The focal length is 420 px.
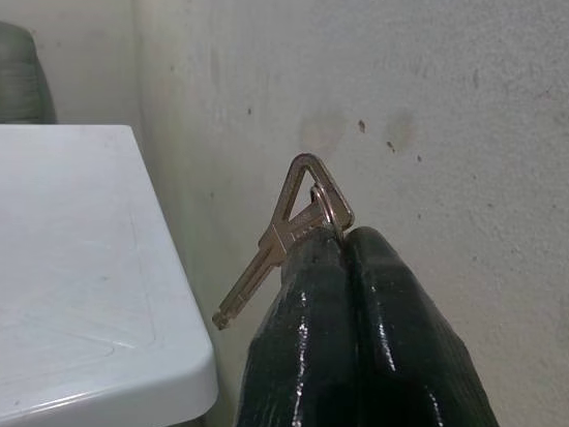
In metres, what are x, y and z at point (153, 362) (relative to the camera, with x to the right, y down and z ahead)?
(-0.083, 0.095, 0.269)

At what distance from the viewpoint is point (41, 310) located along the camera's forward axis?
31.3 cm

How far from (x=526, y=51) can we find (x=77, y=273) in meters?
0.355

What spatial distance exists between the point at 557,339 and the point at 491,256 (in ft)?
0.144

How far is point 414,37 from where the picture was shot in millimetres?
226

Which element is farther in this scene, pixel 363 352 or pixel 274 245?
pixel 274 245

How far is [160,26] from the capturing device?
100.7cm

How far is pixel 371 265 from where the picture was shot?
7.6cm

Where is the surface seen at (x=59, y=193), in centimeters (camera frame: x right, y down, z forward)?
(-27.6, -2.4, 52.6)

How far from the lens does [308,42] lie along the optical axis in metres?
0.342

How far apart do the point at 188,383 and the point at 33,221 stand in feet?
0.955

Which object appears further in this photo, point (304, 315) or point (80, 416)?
point (80, 416)

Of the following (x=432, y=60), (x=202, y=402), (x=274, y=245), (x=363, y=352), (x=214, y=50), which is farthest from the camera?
(x=214, y=50)

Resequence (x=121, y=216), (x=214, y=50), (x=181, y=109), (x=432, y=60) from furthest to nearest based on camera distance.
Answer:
1. (x=181, y=109)
2. (x=214, y=50)
3. (x=121, y=216)
4. (x=432, y=60)

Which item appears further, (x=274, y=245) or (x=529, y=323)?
(x=529, y=323)

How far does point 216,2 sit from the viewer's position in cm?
58.4

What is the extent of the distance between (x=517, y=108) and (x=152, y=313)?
0.269 meters

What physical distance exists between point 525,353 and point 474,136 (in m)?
0.101

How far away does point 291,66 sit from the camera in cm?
37.9

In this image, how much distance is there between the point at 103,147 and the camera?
0.749 metres

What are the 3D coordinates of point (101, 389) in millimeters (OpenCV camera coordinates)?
(-107, 103, 248)

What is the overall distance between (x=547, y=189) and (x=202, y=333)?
23.3 centimetres

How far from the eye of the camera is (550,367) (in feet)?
0.552
